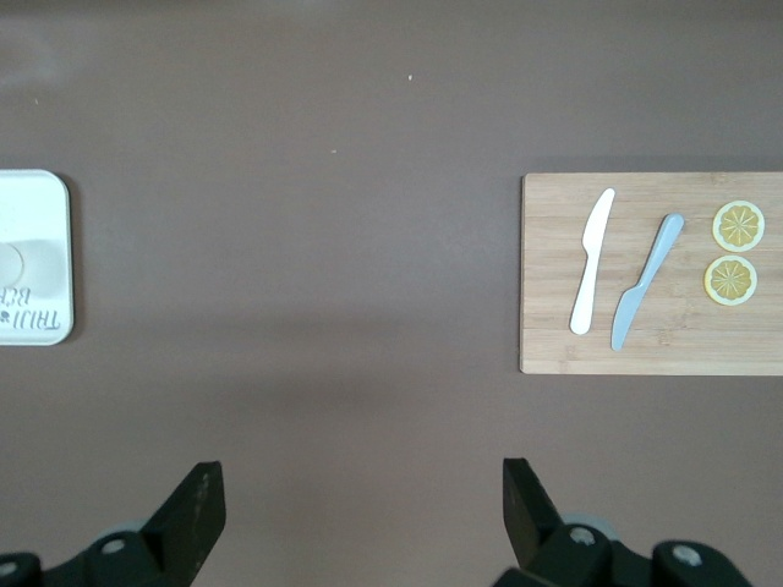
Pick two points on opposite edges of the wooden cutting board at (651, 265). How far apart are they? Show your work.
Real span ≈ 23.5 cm
Endpoints: (651, 174), (651, 373)
Apparent span = 373 - 174 = 199 px
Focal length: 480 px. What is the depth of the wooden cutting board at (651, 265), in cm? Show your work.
Distance from the camera = focal length * real span / apparent span = 480 * 23.5 / 199 = 56.7 cm
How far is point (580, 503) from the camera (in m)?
0.584
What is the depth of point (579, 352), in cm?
56.3
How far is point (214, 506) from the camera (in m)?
0.142
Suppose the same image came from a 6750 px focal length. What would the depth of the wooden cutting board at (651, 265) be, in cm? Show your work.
Distance from the camera = focal length * real span / apparent span = 6750 * 23.5 / 199 = 797.1 cm
